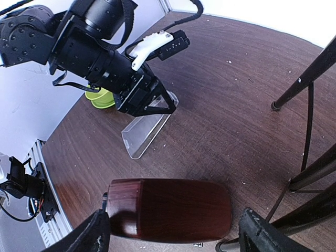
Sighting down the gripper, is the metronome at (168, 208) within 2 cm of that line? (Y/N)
Y

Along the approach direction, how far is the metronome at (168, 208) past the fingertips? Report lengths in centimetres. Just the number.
1.6

